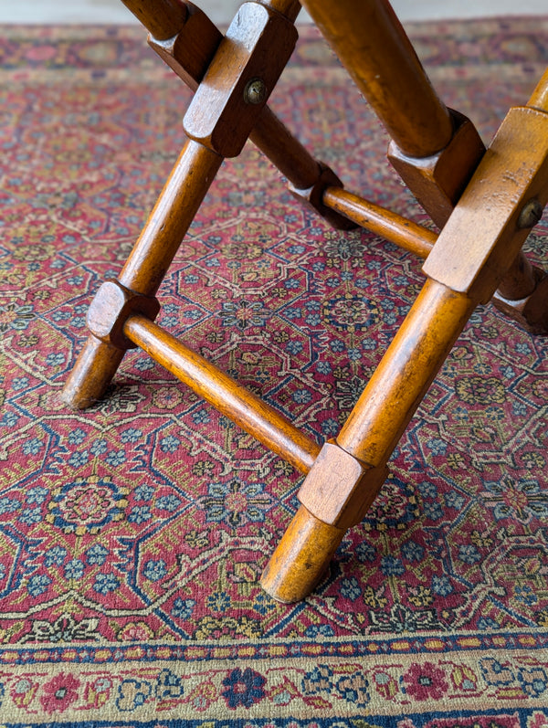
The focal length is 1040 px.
When you look at this photo, can you tell me which of the two, the turned wood leg at (140,275) or the octagonal wooden joint block at (341,487), is positioned farther away from the camera that took it? Reply in plain English.
Answer:
Of the turned wood leg at (140,275) and the octagonal wooden joint block at (341,487), the one farther from the camera is the turned wood leg.
Check whether the distance from the camera to the stool leg foot at (300,557) exceeds 140cm. Answer yes or no.
Answer:
No.
Assess if the wooden stool leg at (369,439) is at a larger distance from the camera than the point at (240,322). Answer yes or no.
Answer:
No.
